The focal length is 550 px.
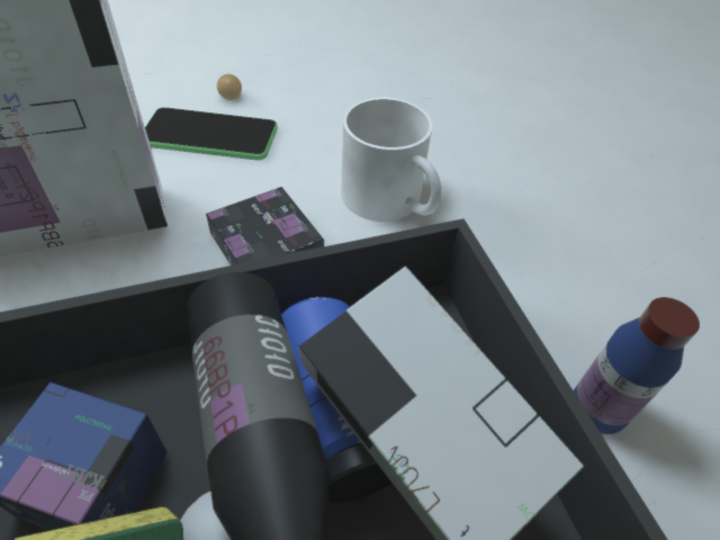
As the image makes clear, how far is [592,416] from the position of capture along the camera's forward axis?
40.0 centimetres

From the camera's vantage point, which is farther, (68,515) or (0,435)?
(0,435)

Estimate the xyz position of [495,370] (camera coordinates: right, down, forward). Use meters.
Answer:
(0.075, 0.055, 0.302)

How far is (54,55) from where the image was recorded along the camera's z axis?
0.38 m

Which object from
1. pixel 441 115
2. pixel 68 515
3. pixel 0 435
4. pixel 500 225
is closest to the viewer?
pixel 68 515

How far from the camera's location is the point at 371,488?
354mm

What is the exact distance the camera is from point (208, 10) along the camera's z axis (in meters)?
0.82

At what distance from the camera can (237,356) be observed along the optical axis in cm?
30.5

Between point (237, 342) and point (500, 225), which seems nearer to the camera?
point (237, 342)

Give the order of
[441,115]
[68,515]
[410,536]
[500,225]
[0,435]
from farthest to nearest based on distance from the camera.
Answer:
[441,115] → [500,225] → [0,435] → [410,536] → [68,515]

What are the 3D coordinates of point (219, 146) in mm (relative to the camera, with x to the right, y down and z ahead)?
(-152, -134, 595)

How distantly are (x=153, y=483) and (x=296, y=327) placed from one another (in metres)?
0.14

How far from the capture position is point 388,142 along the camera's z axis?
1.858 ft

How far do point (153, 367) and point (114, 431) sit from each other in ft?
0.33

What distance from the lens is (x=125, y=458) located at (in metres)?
0.32

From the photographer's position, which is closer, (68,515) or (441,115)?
(68,515)

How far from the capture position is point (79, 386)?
1.340ft

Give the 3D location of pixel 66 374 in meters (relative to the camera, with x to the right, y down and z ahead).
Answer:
(-0.221, 0.079, 0.414)

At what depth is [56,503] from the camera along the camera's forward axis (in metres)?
0.30

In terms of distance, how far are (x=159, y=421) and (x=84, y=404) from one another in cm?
6.8

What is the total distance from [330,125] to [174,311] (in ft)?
1.08

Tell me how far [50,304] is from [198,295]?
0.350 ft

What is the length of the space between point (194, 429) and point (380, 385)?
169mm
